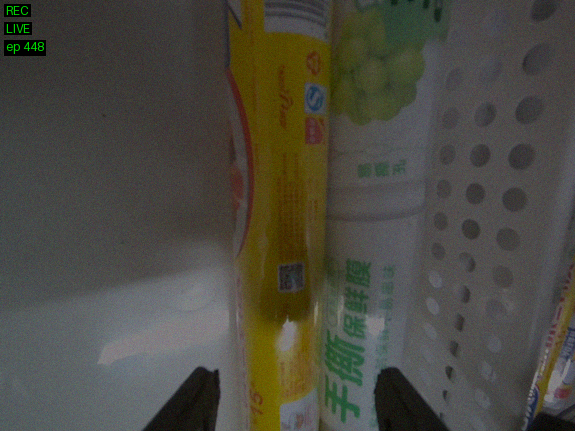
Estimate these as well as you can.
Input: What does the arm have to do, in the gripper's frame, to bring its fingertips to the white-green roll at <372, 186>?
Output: right 30 mm, then up 51 mm, then forward 44 mm
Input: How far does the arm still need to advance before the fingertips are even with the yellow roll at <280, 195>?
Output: around 30 mm
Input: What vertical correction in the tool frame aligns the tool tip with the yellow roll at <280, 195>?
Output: up 53 mm
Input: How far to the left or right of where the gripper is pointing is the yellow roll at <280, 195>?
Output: left 6 mm
